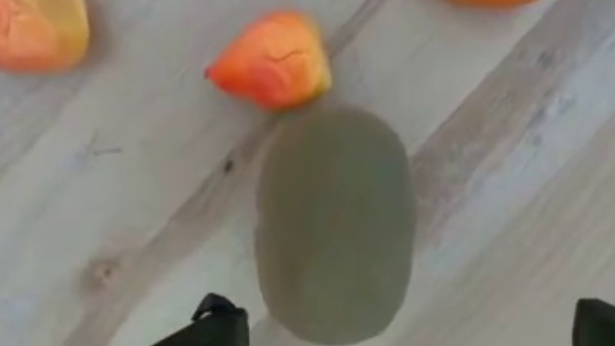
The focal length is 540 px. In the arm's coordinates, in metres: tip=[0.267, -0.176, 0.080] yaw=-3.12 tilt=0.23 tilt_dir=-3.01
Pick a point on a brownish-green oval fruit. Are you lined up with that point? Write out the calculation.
Brownish-green oval fruit: pixel (334, 223)
Where the gripper would land: (361, 246)
Gap right in the image ≈ -0.007 m
Gap up in the image ≈ 0.006 m
Image right, in the arm's axes = (cos(yaw), sin(yaw)) = (cos(-3.12), sin(-3.12)) = (-1.000, -0.022)
Image up, in the arm's axes = (-sin(yaw), cos(yaw)) = (0.022, -1.000)
Move = gap right × image right + gap up × image up = -0.007 × (-1.000, -0.022) + 0.006 × (0.022, -1.000) = (0.007, -0.006) m
Target = tip + move = (0.267, -0.176) + (0.007, -0.006) = (0.274, -0.182) m
Length of the move = √(0.007² + (-0.006)²) = 0.009 m
Lined up (within 0.02 m)? 0.009 < 0.02, so yes
